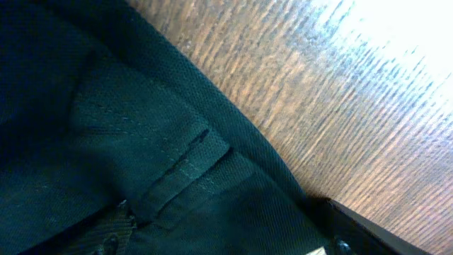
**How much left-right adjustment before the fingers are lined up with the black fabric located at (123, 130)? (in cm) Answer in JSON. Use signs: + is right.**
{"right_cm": -3.1}

